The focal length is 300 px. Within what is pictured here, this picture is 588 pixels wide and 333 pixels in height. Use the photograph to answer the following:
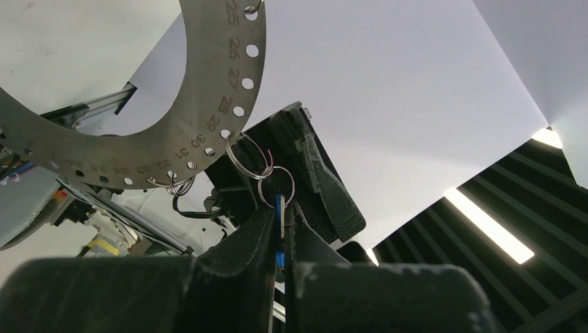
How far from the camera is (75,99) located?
50.2 centimetres

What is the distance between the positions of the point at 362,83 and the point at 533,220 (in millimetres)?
1850

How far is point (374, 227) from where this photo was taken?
3.165 ft

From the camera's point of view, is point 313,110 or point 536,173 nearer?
point 313,110

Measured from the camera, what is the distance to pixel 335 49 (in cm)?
75.2

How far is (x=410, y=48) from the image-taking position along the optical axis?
76.3cm

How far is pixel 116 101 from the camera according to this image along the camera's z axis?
72.7 cm

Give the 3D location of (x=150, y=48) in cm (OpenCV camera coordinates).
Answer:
(-30.4, -26.2, 64.0)

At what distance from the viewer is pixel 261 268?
0.078m

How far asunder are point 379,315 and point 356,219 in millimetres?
171

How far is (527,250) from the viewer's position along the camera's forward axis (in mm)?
1832

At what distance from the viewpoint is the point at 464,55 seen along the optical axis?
2.560ft

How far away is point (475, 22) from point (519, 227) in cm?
175.3

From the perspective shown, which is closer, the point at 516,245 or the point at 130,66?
the point at 130,66

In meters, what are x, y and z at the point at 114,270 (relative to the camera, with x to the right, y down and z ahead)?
(-0.020, 0.011, 0.033)

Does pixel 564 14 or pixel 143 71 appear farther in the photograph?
pixel 143 71

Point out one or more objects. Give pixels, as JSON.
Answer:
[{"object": "keyring", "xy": [261, 173]}]

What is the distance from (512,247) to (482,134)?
1464 mm
